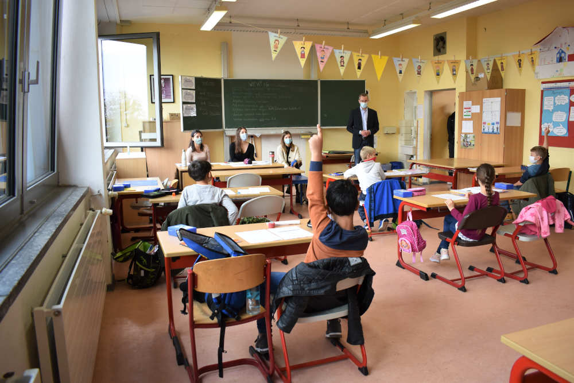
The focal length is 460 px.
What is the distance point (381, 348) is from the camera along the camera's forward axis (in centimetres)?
286

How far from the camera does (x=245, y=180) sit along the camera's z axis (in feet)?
19.5

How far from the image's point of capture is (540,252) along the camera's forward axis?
190 inches

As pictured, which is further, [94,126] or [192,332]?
[94,126]

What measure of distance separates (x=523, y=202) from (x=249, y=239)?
169 inches

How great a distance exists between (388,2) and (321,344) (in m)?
6.42

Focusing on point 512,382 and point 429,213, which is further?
point 429,213

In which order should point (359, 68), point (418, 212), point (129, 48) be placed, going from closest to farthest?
1. point (418, 212)
2. point (129, 48)
3. point (359, 68)

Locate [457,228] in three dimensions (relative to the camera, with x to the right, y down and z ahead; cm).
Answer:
(140, 31, 381)

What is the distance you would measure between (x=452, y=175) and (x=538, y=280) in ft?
10.5

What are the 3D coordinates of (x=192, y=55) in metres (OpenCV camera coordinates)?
(-1.80, -2.58, 8.76)

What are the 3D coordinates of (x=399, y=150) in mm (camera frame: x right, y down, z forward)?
(2569, -933, 10562)

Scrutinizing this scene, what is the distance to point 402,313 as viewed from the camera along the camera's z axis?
338 centimetres

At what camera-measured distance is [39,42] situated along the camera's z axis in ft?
10.4

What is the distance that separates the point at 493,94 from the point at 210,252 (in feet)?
22.2

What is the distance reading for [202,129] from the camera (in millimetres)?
8602

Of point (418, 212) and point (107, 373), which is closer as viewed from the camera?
point (107, 373)

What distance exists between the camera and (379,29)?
344 inches

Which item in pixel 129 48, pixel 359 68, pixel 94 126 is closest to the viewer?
pixel 94 126

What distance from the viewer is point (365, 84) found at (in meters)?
10.2

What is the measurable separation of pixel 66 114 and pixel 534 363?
3520 mm

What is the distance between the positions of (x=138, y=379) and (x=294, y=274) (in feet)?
3.56

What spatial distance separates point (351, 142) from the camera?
406 inches
